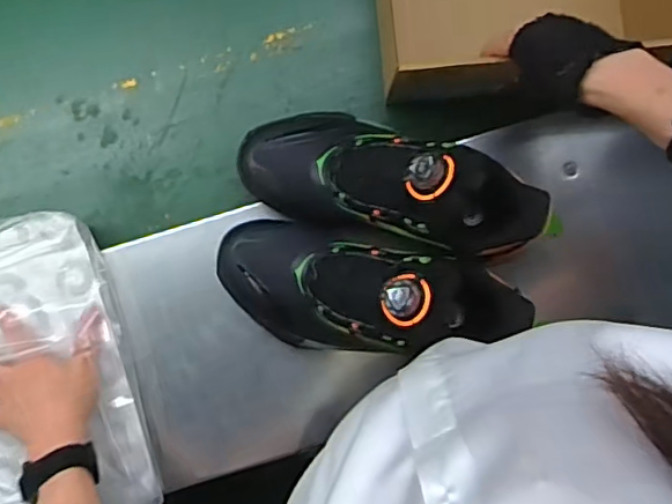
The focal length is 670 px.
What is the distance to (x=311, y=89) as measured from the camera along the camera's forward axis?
679 mm

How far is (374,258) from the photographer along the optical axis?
1.796 feet

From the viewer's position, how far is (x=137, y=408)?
601 millimetres

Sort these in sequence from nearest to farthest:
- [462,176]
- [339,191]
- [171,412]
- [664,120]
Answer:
[664,120]
[462,176]
[339,191]
[171,412]

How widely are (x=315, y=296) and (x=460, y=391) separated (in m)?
0.232

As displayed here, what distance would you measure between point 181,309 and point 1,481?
0.725 ft

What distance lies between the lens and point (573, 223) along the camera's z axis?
80.8 cm

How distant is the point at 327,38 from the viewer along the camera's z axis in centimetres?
68.2

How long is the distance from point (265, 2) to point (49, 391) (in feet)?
1.434

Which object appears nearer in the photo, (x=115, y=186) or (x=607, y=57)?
(x=607, y=57)

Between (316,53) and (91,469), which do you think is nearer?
(91,469)

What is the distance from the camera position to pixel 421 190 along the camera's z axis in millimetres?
515

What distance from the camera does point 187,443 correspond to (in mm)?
648

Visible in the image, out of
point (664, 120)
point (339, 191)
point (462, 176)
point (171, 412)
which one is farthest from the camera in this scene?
point (171, 412)

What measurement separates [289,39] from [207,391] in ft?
1.186

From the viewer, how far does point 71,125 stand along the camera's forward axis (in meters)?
0.672

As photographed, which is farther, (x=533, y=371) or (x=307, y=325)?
(x=307, y=325)

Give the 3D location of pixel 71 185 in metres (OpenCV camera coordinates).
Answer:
(-0.269, -0.068, 0.668)

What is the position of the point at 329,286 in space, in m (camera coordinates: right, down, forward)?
(-0.006, 0.028, 0.555)

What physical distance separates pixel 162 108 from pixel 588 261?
52.4cm

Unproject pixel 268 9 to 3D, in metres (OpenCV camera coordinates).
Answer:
(-0.070, -0.254, 0.691)

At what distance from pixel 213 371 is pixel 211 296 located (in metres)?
0.075

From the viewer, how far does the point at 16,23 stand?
2.253 ft
